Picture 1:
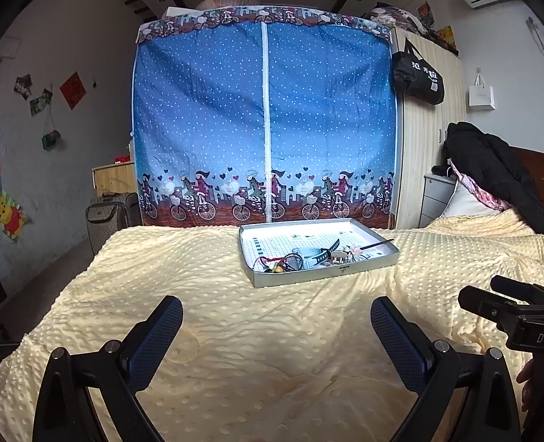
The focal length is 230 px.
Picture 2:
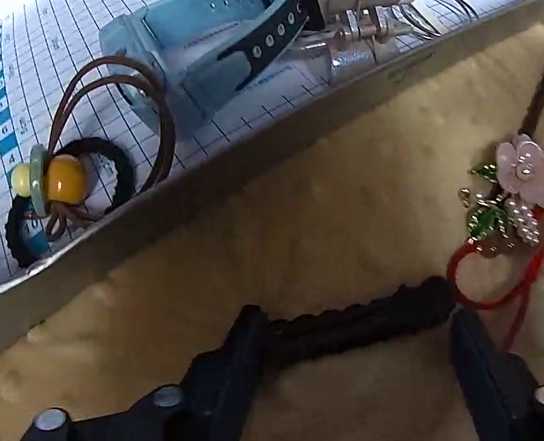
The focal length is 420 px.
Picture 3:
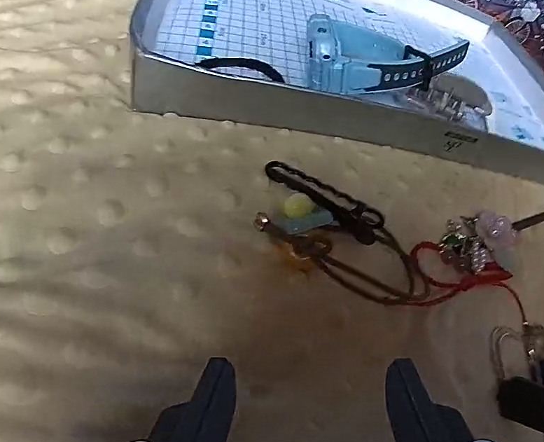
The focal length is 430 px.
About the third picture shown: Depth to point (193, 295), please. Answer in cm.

about 14.4 cm

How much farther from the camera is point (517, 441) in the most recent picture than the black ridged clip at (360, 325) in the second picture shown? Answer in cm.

3.3 cm

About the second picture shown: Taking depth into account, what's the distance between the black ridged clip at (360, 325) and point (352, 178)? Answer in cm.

about 5.3 cm

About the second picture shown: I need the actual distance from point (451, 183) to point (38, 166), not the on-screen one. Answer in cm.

about 14.6 cm

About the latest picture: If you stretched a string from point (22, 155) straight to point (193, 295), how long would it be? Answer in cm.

about 9.1 cm

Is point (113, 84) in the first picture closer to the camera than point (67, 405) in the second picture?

no

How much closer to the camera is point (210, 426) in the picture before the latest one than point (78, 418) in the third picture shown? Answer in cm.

2.9 cm

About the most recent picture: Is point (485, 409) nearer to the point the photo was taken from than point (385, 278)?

yes

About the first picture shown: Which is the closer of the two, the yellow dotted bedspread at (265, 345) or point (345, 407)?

point (345, 407)

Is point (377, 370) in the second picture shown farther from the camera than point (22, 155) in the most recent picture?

no

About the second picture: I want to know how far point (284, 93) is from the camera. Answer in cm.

about 16.2 cm

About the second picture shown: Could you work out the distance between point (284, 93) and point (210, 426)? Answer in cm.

about 12.8 cm

